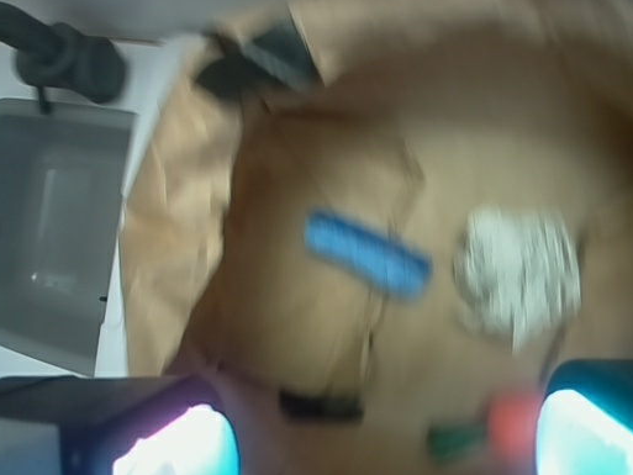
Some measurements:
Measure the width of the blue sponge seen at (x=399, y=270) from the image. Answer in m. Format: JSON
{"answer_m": 0.023}
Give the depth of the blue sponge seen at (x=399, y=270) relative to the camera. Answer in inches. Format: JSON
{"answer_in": 7.9}
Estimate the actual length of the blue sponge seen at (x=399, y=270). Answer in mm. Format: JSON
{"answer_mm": 68}
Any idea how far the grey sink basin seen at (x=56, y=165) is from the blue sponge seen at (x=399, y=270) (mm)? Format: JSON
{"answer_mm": 323}
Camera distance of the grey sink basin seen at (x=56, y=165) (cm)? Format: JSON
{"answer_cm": 33.2}
